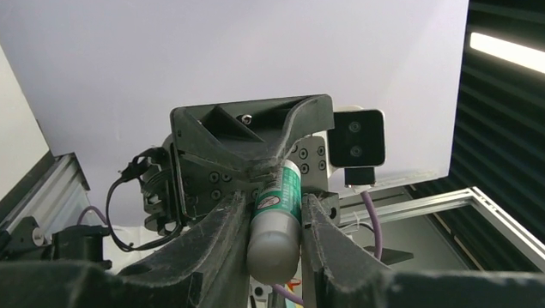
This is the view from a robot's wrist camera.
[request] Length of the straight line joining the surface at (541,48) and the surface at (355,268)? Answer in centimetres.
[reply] 289.2 centimetres
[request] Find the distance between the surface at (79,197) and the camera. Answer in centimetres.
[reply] 79.4 centimetres
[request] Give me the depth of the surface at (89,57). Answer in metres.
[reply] 0.711 metres
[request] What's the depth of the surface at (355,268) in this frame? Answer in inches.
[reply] 2.9 inches
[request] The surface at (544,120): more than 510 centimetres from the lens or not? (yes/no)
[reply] no
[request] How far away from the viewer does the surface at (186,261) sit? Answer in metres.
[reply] 0.079 metres
